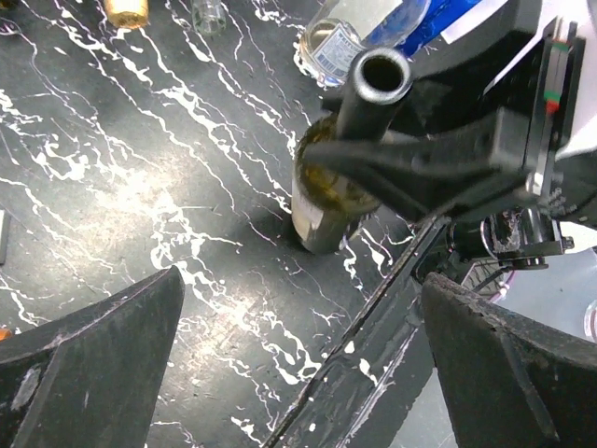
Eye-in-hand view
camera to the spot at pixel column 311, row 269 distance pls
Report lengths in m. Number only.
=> 0.459
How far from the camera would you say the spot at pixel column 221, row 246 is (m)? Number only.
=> 0.419
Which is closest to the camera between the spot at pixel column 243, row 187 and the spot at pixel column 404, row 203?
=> spot at pixel column 404, row 203
